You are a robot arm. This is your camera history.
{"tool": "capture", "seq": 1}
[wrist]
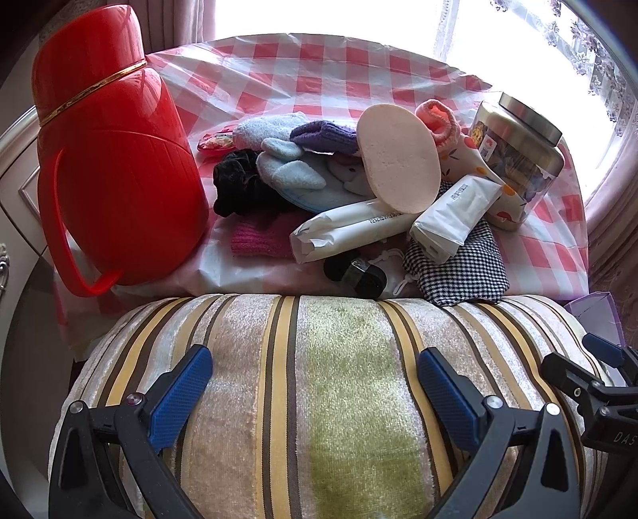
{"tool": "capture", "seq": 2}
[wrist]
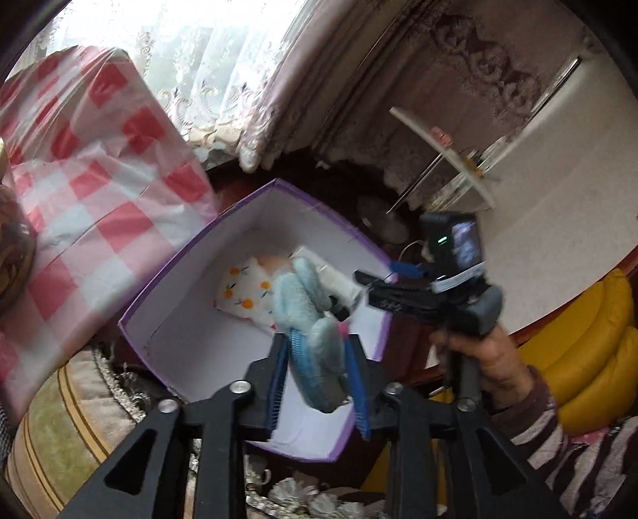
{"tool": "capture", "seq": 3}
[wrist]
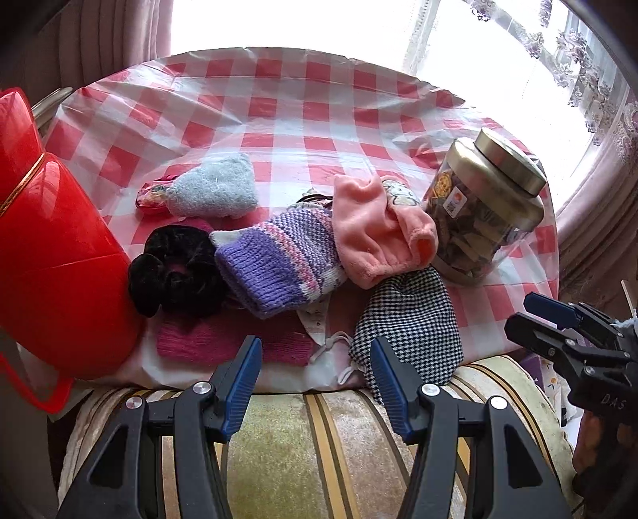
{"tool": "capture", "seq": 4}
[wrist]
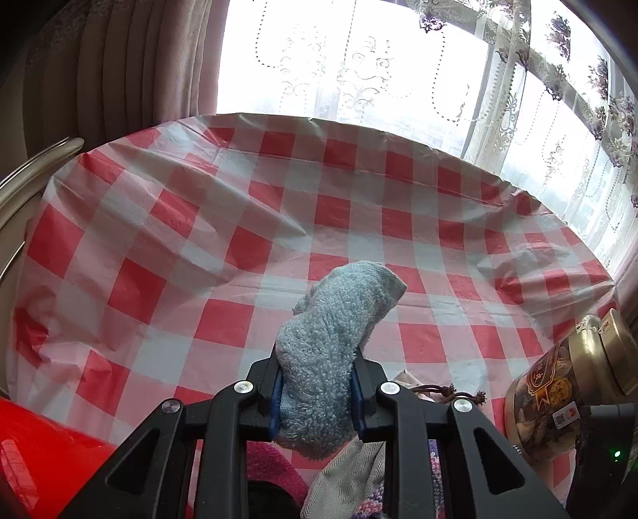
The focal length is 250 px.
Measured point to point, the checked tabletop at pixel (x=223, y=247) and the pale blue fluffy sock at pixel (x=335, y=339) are 246 millimetres apart.
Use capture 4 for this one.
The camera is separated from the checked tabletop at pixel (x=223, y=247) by 297 millimetres.
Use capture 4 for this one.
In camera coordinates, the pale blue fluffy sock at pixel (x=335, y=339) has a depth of 92 millimetres.
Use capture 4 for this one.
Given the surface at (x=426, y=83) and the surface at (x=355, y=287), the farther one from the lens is the surface at (x=426, y=83).
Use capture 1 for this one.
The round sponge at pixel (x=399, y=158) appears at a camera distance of 171 millimetres.
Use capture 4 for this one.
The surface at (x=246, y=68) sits 361 millimetres from the camera.
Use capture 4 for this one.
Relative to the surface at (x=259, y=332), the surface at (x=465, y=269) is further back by 132 millimetres.
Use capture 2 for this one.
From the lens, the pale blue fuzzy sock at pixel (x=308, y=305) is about 123 millimetres away.
